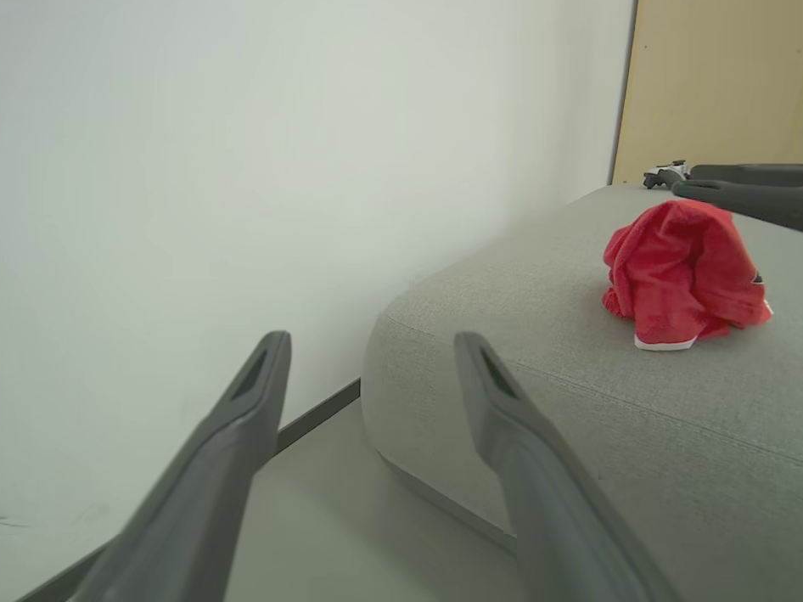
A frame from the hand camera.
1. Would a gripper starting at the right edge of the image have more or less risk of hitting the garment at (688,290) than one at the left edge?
more
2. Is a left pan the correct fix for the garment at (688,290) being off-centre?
no
